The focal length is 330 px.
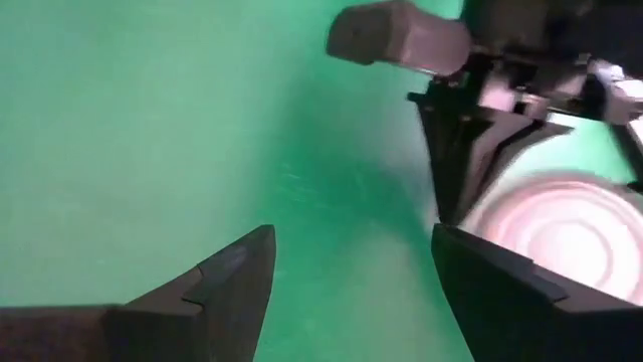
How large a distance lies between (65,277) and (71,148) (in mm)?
53

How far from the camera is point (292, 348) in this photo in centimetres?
14.0

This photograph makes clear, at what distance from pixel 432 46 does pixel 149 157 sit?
12.8cm

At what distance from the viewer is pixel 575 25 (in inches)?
4.78

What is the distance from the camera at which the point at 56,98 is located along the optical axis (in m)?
0.141

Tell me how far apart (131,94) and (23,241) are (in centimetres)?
7.8

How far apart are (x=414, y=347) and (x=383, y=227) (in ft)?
0.214

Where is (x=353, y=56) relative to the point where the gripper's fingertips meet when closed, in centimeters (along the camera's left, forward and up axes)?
(0.2, 0.3, 6.2)

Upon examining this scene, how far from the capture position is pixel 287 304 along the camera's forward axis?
0.484 ft

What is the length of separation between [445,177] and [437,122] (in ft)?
0.102

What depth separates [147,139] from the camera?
0.151 metres

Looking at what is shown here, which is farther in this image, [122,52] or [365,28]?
[122,52]

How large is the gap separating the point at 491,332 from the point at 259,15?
0.233 meters

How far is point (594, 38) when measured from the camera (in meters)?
0.118

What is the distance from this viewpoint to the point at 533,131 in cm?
16.2

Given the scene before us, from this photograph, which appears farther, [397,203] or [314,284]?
[397,203]

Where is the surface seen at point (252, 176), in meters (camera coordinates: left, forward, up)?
(0.039, 0.169, 0.002)

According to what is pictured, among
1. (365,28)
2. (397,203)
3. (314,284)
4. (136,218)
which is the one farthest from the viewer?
(397,203)

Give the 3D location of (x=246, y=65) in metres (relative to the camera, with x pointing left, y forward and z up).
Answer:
(0.050, 0.202, 0.072)

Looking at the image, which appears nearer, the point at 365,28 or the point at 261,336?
the point at 365,28

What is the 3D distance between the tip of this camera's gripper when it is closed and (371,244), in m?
0.079

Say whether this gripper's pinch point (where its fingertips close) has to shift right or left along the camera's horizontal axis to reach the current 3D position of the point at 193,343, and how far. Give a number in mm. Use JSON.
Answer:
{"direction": "left", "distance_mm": 33}

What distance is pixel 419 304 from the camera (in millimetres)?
182

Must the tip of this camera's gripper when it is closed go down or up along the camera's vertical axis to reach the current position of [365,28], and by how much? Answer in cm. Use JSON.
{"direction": "up", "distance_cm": 6.9}

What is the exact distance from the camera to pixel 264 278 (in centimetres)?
9.2

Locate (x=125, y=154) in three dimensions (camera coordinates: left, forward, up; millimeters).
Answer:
(90, 144, 12)

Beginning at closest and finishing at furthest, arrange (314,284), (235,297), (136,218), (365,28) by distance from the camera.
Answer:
1. (235,297)
2. (365,28)
3. (136,218)
4. (314,284)
